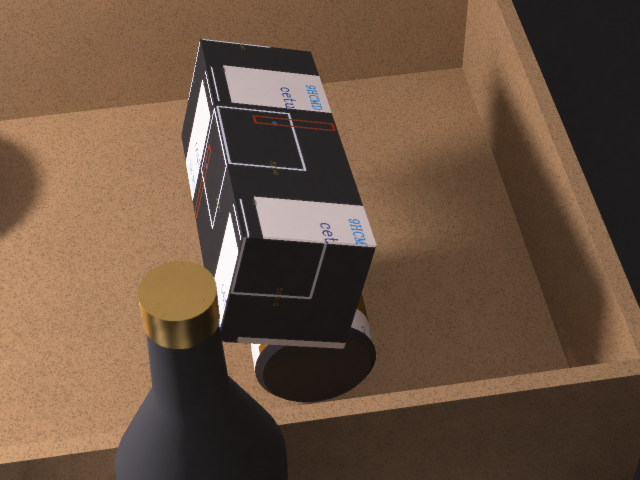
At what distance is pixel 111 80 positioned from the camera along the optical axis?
1.007m

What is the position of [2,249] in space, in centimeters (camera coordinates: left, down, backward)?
(21.9, 0.7, -93.0)

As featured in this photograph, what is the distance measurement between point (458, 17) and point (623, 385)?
394 millimetres

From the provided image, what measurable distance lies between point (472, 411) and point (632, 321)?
0.339 feet

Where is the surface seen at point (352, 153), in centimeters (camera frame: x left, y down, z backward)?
(-2.4, -6.4, -99.0)

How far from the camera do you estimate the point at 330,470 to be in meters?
0.727

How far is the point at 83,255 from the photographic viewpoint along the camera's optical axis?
0.925m

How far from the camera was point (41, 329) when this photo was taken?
88.2 centimetres

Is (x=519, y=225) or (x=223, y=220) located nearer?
(x=223, y=220)

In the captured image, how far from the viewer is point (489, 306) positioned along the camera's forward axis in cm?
89.0

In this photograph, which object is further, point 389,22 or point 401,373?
point 389,22

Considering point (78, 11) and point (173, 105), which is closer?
point (78, 11)

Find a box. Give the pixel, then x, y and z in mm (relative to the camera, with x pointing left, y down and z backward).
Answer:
(274, 197), at (24, -23, -721)

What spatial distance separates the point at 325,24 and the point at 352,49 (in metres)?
0.034

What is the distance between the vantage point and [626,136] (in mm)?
1003

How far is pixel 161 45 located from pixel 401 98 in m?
0.187

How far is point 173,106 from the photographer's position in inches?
40.43

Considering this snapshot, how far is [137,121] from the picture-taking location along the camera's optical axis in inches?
40.00
